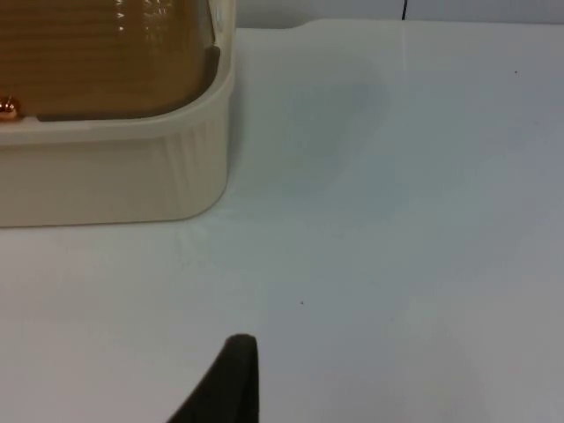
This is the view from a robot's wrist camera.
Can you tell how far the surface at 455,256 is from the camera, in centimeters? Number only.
47.3

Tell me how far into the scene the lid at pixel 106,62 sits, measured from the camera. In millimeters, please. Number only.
386

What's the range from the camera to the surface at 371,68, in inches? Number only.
25.7

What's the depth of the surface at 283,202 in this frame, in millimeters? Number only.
517

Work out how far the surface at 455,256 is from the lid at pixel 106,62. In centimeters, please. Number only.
32.4

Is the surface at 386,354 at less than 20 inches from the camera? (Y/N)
Y

